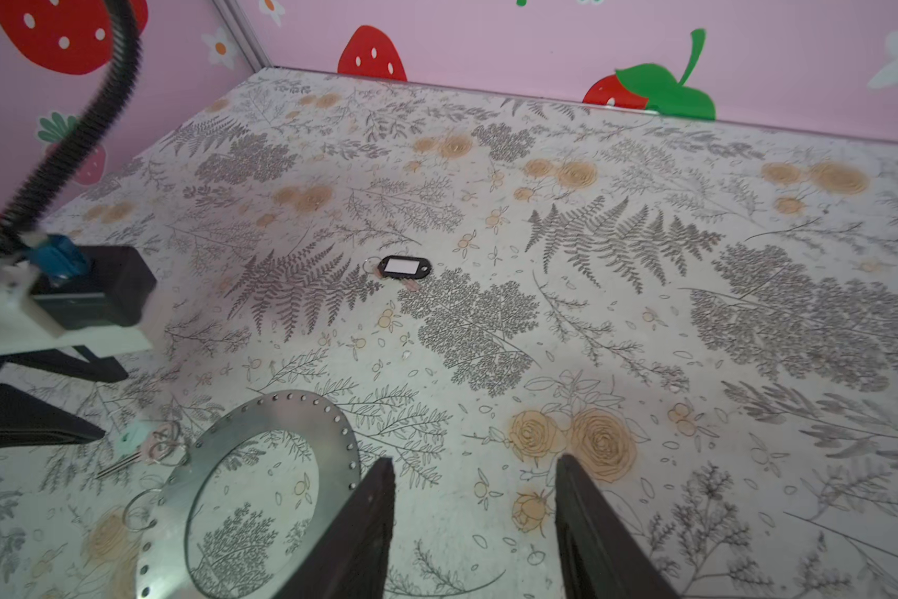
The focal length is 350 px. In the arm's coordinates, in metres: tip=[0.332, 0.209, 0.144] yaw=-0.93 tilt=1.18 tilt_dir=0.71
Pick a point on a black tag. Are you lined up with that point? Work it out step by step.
Black tag: pixel (405, 266)
Going straight down, the gripper lands at: (508, 537)
Offset right in the image ≈ -0.080 m
Offset up in the image ≈ 0.189 m
Image right, in the arm's axes = (cos(yaw), sin(yaw)) = (cos(-0.93), sin(-0.93)) = (0.598, -0.802)
Image up, in the arm's axes = (-sin(yaw), cos(yaw)) = (0.802, 0.598)
Move = offset right * image right + offset up * image up = -0.080 * (0.598, -0.802) + 0.189 * (0.802, 0.598) = (0.104, 0.177) m
Target = tip + move = (0.332, 0.209) + (0.104, 0.177) = (0.436, 0.386) m
Length of the move = sqrt(0.104^2 + 0.177^2) = 0.205 m
Lined up (within 0.02 m)? 0.205 >= 0.02, so no
